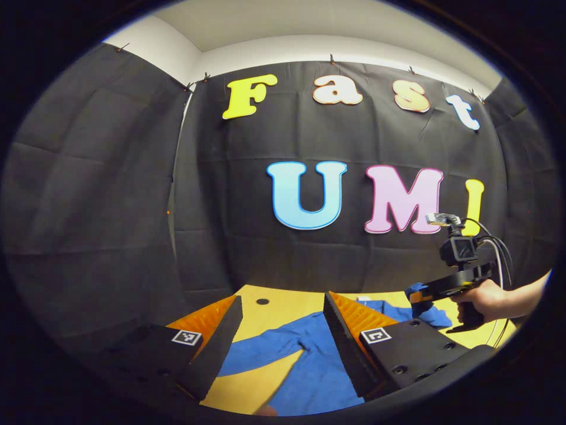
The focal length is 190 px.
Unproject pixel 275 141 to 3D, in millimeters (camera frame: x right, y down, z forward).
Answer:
(-31, -344, 750)

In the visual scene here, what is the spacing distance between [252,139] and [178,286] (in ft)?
2.927

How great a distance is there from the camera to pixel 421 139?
1.900ft

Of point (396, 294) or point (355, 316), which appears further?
point (396, 294)

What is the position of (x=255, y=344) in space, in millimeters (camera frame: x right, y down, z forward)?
(-71, 394, 379)

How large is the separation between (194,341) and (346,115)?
0.872 metres

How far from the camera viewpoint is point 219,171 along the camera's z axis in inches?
32.39

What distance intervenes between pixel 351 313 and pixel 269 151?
0.763 metres

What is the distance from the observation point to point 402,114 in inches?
22.93

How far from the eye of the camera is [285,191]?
0.764m

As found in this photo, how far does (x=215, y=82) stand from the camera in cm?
77.6

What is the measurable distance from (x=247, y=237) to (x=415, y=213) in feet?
2.385

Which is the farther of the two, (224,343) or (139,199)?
(139,199)

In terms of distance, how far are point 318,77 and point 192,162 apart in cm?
78.9

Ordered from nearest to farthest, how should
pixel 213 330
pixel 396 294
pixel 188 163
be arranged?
1. pixel 213 330
2. pixel 396 294
3. pixel 188 163

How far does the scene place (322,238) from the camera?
0.760 meters

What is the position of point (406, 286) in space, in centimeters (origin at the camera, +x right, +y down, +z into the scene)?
(54.2, 36.2, 63.5)

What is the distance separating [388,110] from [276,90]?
0.516 m

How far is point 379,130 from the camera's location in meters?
0.629

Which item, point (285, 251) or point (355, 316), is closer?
point (355, 316)

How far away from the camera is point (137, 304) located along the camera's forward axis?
0.538 meters

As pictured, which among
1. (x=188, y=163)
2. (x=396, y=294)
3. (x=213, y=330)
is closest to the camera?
(x=213, y=330)

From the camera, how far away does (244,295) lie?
711 mm
